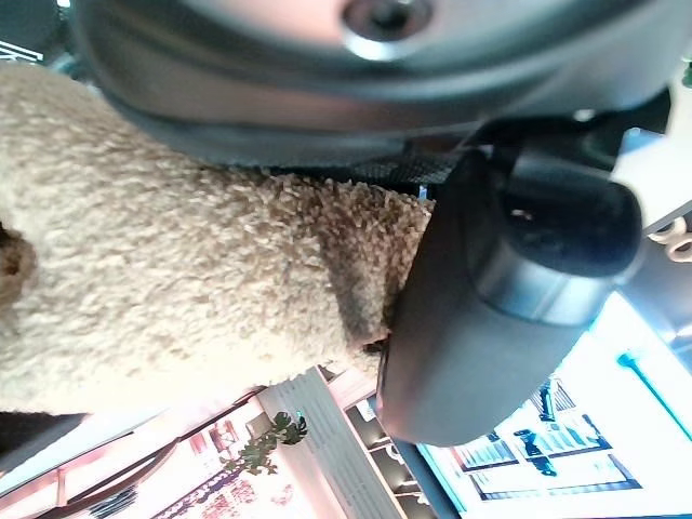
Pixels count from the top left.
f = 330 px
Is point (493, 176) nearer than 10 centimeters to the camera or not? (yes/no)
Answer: Yes
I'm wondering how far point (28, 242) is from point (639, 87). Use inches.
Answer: 5 inches
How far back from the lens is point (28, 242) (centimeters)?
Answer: 7 centimeters
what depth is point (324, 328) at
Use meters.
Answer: 0.08 meters
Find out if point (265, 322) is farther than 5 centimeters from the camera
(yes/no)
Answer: Yes
